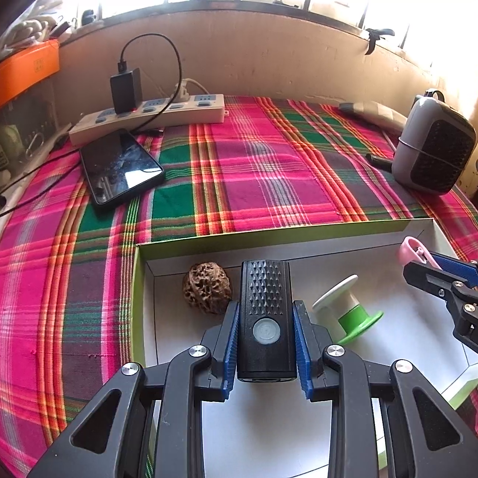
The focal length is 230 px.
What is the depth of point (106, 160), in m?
0.195
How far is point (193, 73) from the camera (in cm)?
33.0
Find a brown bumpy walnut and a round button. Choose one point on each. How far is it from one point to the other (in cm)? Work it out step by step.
Brown bumpy walnut: pixel (205, 286), depth: about 11.5 cm
Round button: pixel (266, 329), depth: about 10.3 cm
Gap across the image: about 3.7 cm
Depth gap = 11.5 - 10.3 = 1.2 cm
Total distance = sqrt(gap across the image^2 + depth gap^2) = sqrt(3.7^2 + 1.2^2) = 3.9 cm
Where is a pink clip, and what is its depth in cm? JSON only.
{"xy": [411, 249], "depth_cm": 14.7}
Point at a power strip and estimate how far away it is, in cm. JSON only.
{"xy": [203, 108], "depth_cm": 26.2}
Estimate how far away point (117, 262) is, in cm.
14.1
